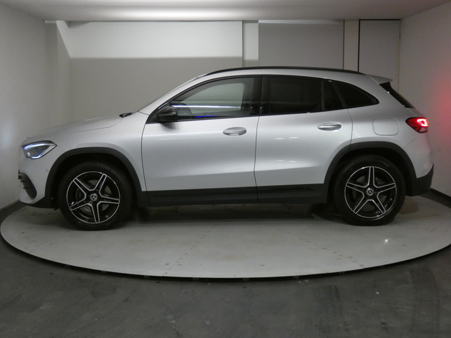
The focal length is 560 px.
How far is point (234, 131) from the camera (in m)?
5.42
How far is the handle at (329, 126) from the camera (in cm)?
547.0
